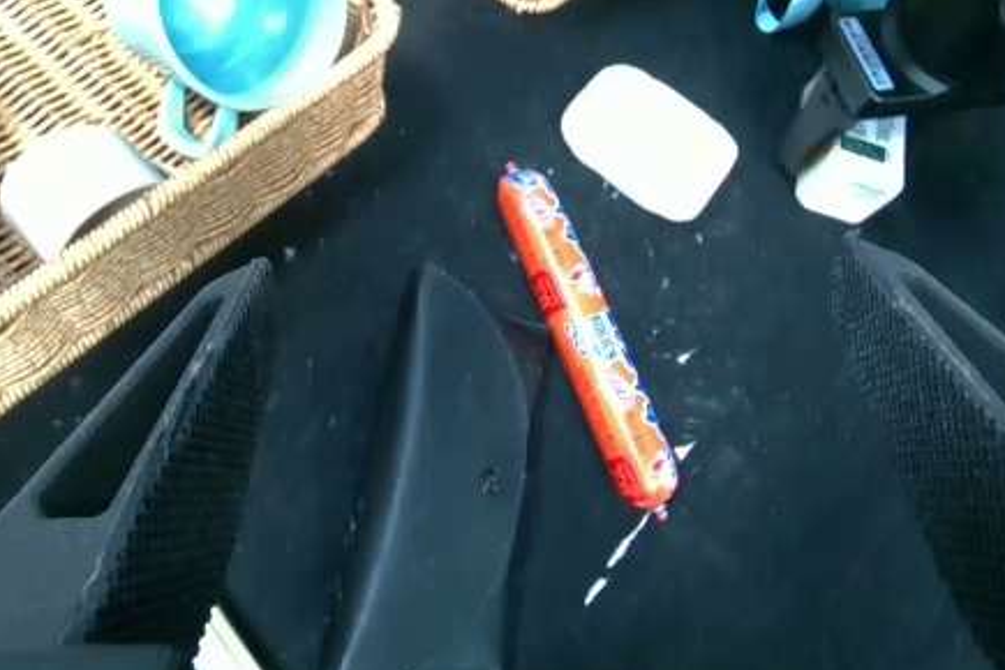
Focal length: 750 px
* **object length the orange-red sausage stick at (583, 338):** 171 millimeters
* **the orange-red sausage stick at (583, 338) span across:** 27 millimeters
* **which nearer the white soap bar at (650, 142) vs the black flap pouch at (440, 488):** The black flap pouch
